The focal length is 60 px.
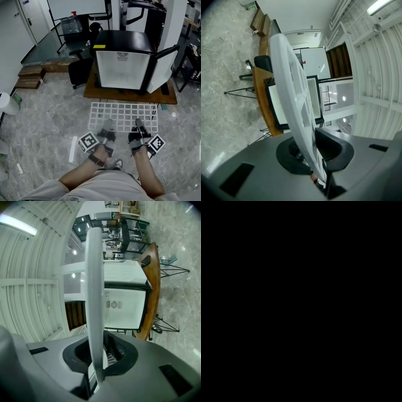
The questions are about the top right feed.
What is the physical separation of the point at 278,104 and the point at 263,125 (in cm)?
108.8

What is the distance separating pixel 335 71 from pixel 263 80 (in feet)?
7.604

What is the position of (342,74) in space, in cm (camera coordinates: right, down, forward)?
(144.3, -96.1, 176.3)

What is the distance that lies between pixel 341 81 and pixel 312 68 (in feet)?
3.203

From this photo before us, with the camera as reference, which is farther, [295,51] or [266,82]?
[295,51]

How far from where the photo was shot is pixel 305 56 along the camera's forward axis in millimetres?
1707

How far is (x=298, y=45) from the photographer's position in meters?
2.711

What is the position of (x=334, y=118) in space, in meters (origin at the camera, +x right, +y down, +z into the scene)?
(0.909, 0.507, 1.499)

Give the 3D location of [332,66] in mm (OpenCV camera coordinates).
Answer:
(1160, -1334, 1936)

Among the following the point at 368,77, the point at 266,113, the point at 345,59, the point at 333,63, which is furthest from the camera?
the point at 333,63

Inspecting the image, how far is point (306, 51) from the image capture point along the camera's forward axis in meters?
1.678

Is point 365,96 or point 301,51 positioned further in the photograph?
point 301,51

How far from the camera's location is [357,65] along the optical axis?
1.097 meters

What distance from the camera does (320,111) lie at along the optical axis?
0.539 metres

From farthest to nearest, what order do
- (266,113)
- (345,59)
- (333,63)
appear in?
1. (333,63)
2. (345,59)
3. (266,113)

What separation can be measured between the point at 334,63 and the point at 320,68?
0.744 meters

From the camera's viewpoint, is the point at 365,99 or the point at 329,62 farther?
the point at 329,62

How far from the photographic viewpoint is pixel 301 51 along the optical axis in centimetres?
168.9

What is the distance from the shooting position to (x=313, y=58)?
1.704 m

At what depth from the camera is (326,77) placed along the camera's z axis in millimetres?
1786

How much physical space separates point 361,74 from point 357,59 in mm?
462

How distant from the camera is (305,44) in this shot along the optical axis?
2.651 meters

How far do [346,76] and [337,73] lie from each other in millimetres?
396
